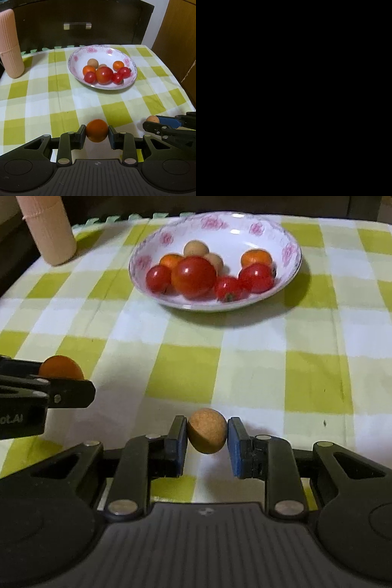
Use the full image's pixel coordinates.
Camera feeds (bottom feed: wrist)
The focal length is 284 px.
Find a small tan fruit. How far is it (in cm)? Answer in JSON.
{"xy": [207, 430], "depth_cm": 13.1}
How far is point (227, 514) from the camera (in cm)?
5.5
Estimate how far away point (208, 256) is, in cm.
28.2
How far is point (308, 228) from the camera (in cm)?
34.2
